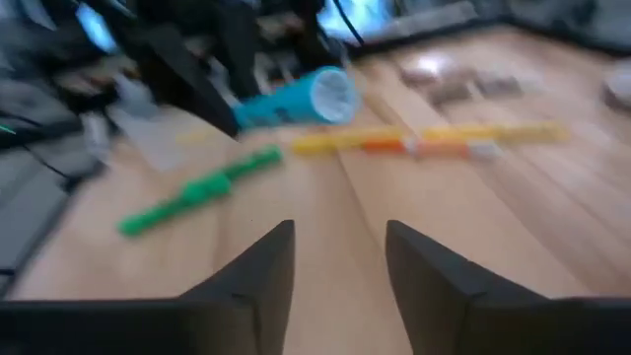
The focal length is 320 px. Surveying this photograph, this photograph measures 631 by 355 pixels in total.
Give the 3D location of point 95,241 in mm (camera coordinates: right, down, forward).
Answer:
(-228, 64, 332)

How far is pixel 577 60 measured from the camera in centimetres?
43.1

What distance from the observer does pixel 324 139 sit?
15.18 inches

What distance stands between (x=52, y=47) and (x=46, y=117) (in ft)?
1.72

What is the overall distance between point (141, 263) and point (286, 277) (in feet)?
0.86

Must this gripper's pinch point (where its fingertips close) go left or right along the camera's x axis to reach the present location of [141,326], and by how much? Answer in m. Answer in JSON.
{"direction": "left", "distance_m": 0.029}

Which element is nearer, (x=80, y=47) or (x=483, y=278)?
(x=483, y=278)

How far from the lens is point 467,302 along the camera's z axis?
61 mm

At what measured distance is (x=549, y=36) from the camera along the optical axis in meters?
0.50

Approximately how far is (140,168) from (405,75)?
0.41 m

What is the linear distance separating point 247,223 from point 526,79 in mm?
402

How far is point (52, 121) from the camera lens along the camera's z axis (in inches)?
23.03

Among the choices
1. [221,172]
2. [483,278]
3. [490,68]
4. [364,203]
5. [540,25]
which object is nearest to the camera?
[483,278]

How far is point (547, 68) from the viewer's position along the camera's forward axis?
0.43m

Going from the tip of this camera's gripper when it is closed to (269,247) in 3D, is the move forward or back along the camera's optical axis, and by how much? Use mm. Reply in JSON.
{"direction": "back", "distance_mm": 28}

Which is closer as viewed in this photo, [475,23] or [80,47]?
[80,47]

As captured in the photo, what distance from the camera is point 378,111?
42.7 centimetres

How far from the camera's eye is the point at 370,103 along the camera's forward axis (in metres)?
0.45

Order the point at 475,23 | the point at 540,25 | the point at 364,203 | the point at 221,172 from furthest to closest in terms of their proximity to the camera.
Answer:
1. the point at 475,23
2. the point at 540,25
3. the point at 221,172
4. the point at 364,203

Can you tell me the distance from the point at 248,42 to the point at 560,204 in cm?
26.7

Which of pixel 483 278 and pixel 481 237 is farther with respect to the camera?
pixel 481 237

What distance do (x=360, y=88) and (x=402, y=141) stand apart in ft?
0.58

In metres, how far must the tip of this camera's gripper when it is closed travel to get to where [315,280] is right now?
0.15

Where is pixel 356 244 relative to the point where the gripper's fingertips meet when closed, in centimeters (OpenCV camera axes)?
(2.5, 3.4, 15.3)

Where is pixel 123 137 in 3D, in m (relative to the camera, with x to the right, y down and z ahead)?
(-0.317, -0.070, 0.532)

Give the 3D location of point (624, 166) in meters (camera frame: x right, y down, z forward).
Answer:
(0.267, -0.011, 0.272)

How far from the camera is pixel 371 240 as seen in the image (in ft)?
0.86
